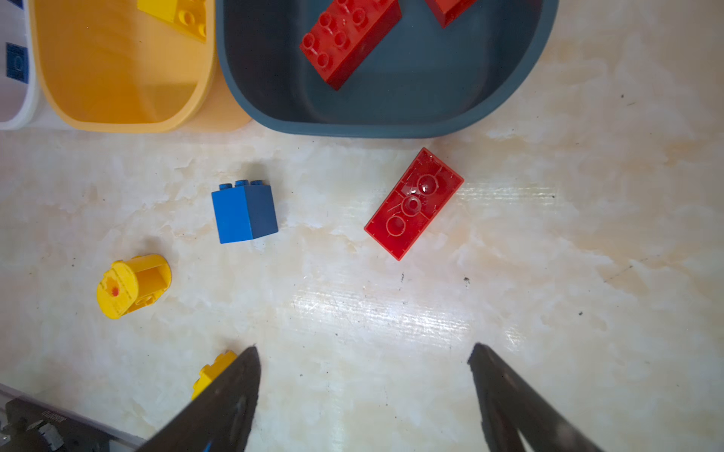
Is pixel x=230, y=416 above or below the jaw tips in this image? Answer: below
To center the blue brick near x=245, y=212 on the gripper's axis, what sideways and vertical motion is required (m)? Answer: 0.088 m left, then 0.005 m up
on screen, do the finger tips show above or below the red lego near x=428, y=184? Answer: below
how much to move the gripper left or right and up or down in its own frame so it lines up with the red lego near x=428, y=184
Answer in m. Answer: 0.041 m right, then 0.033 m up
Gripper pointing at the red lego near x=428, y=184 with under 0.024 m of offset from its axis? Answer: no
